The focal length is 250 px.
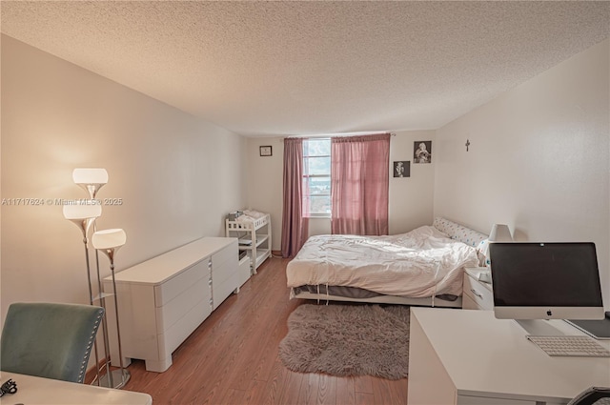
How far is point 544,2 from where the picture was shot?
1220 millimetres

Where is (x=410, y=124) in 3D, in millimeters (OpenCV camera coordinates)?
(1648, -1223, 3881)

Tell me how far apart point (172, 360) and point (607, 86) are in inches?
143

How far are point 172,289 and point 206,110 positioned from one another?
6.73ft

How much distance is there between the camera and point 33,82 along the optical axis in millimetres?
1567

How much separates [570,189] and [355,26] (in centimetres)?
188

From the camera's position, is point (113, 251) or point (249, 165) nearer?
point (113, 251)

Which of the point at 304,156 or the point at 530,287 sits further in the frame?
the point at 304,156

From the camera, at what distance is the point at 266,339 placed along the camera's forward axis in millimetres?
2348

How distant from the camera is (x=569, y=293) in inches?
48.2

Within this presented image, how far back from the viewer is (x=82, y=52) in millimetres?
1638

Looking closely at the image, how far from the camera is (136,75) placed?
2004 millimetres

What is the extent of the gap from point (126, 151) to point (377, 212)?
384 cm

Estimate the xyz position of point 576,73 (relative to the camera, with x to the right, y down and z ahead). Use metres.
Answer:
(1.90, -0.90, 1.73)

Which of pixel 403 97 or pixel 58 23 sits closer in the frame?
pixel 58 23

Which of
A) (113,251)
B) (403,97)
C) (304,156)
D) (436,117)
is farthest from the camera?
(304,156)

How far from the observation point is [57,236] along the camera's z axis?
1.70 metres

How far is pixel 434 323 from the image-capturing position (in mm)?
1333

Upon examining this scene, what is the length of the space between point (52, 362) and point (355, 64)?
241 cm

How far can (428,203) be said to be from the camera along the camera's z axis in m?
4.52

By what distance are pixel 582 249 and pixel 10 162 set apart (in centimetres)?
315

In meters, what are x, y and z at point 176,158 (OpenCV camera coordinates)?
(-1.50, -0.51, 2.91)

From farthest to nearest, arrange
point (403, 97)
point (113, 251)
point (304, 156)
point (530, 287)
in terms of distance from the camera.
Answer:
point (304, 156)
point (403, 97)
point (113, 251)
point (530, 287)
